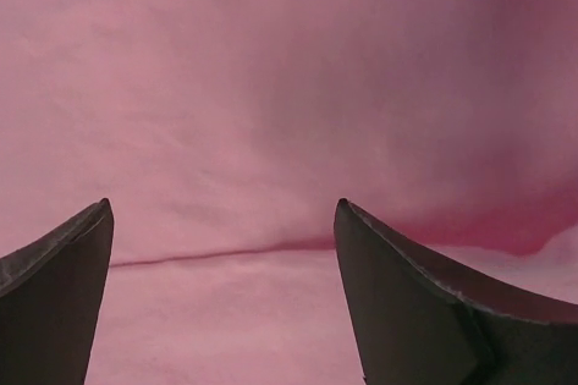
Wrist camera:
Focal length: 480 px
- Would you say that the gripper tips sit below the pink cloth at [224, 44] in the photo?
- yes
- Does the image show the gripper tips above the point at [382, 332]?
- yes
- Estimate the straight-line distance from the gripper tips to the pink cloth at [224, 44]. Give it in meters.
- 0.076 m
